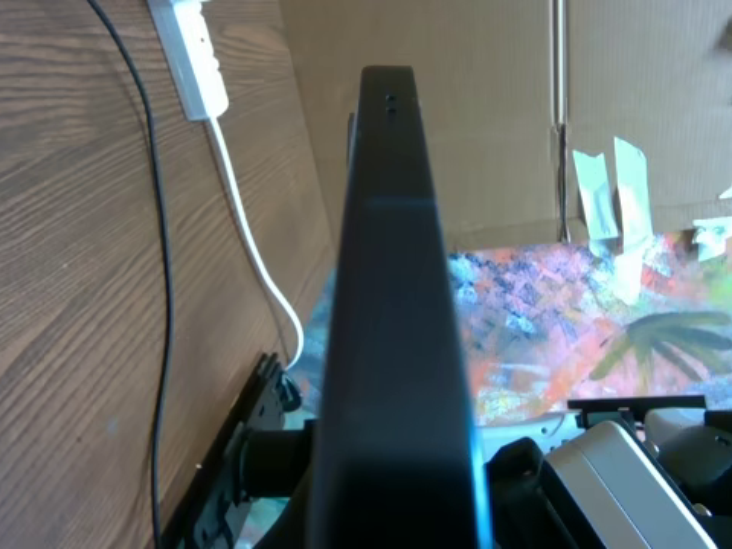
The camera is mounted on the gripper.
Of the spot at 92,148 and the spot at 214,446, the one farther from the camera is the spot at 214,446.
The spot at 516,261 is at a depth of 958 mm.
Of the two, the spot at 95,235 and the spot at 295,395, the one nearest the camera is the spot at 95,235.
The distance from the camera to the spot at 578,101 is 807 mm.
